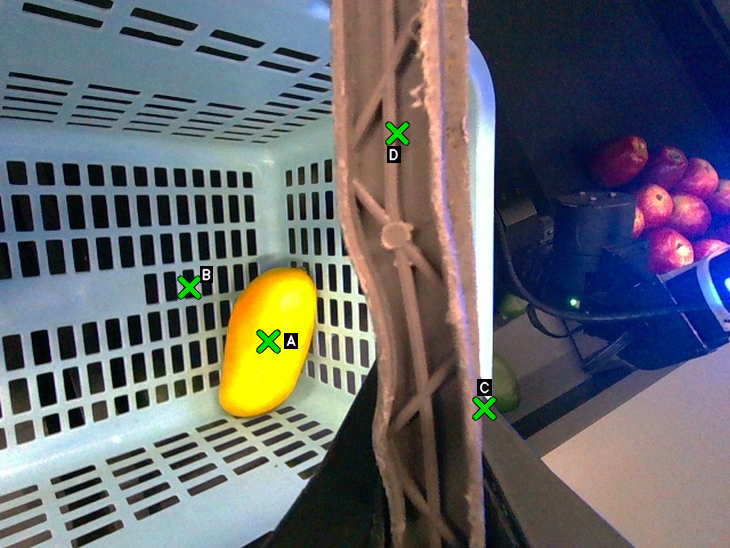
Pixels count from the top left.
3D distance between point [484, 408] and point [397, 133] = 5.0 centimeters
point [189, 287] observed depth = 32.7 centimeters
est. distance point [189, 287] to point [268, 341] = 7.0 centimeters
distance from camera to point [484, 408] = 8.3 centimeters
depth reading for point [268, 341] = 32.0 centimeters
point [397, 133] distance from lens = 7.0 centimeters
